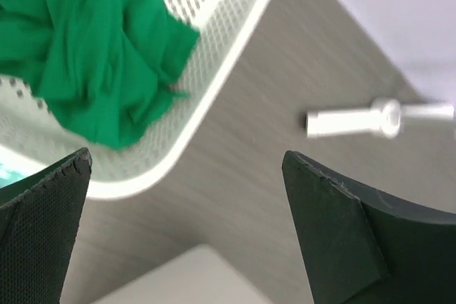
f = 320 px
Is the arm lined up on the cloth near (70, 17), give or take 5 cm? No.
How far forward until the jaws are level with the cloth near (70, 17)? 16.2 cm.
